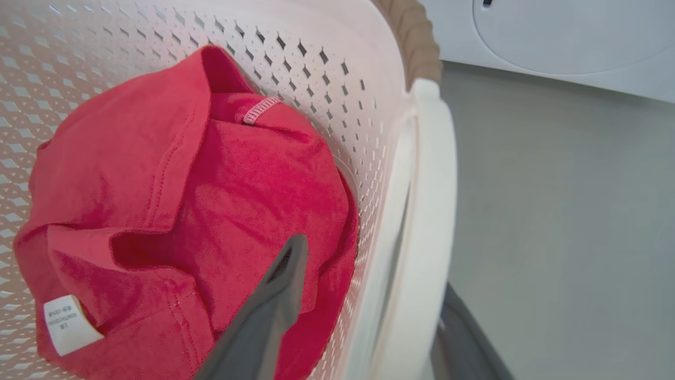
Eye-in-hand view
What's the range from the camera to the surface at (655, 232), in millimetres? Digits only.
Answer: 174
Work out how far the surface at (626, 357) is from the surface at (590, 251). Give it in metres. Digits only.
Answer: 0.069
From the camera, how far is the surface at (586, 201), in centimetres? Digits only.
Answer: 18.8
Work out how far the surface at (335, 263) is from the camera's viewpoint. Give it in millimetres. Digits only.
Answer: 148
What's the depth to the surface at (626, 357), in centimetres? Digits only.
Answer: 16.0
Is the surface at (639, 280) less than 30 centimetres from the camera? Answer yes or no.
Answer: Yes.
